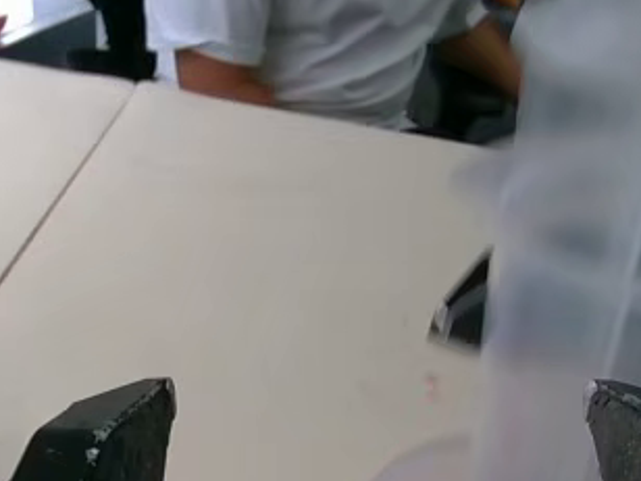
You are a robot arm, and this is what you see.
The distance between the camera and the spot at column 317, row 65 comes out to 38 in.
Of the spot at column 71, row 169 and the spot at column 304, row 5, the one farther from the camera is the spot at column 304, row 5.
From the viewpoint of this photo, the spot at column 61, row 144 is 21 in away.
The z-distance from the camera to the spot at column 113, row 440 is 3 in.
In this image, the depth of the spot at column 219, row 36 is roughly 36 in.
